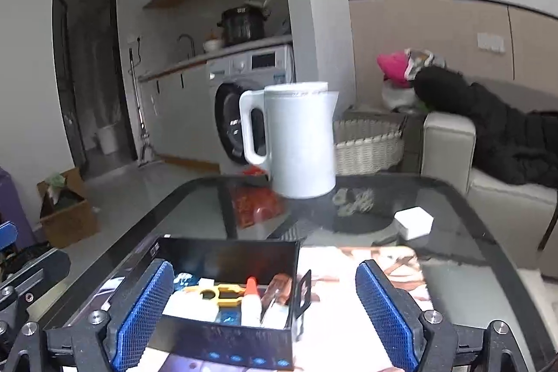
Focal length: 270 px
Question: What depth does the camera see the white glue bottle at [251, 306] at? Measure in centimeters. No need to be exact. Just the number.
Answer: 25

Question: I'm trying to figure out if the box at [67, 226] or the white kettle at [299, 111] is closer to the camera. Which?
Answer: white kettle

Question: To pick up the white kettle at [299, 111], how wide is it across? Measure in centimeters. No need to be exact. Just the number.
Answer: 19

